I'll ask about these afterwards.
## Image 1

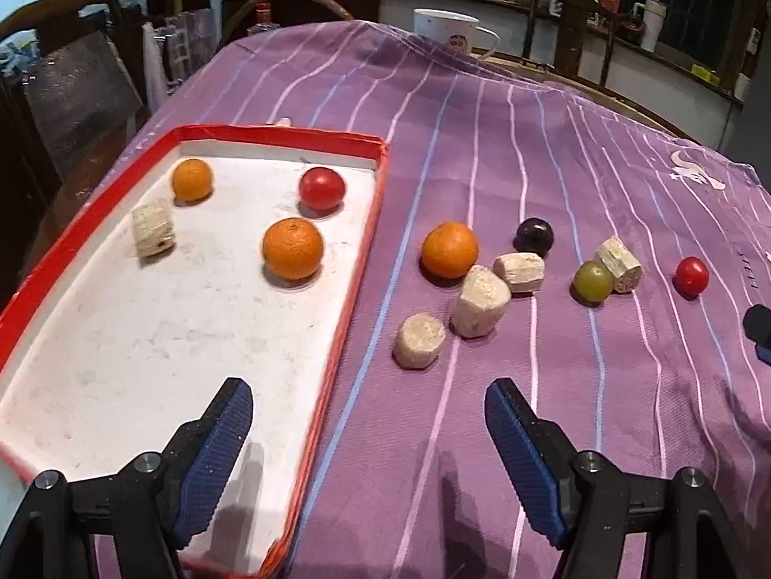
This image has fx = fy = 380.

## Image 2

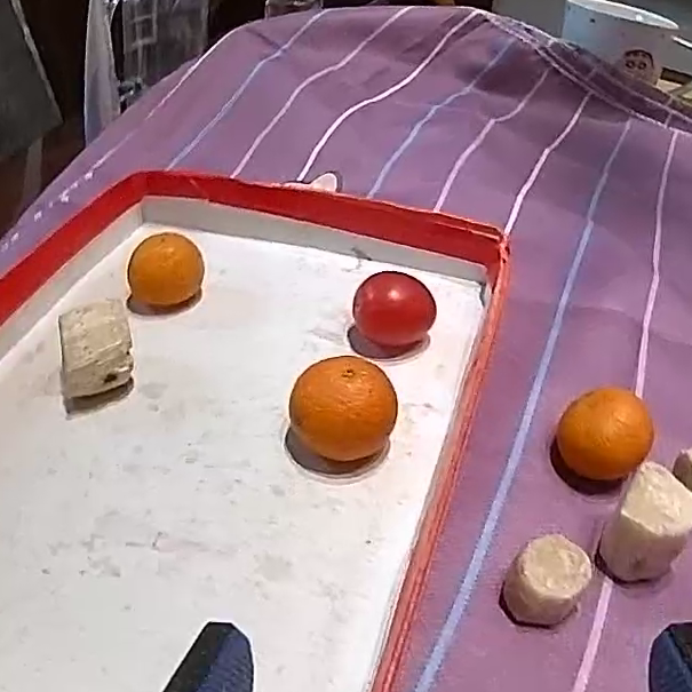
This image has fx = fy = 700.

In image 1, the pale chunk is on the left.
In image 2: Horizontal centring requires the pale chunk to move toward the left.
